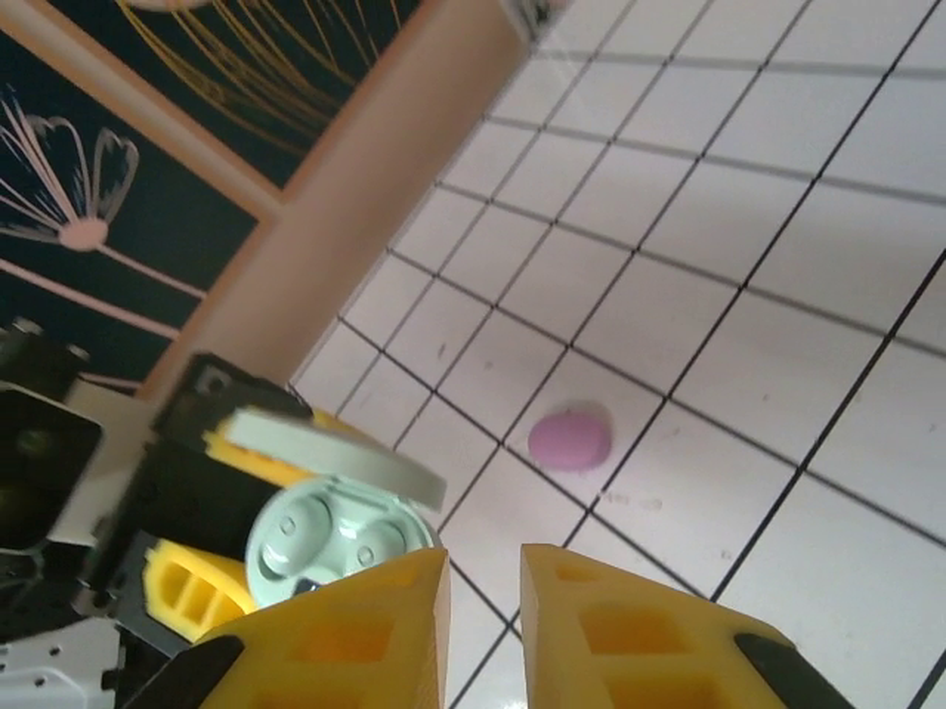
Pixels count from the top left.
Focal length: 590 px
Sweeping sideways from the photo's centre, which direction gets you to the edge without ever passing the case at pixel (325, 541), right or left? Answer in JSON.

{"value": "right"}

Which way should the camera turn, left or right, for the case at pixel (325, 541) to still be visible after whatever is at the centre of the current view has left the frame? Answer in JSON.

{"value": "left"}

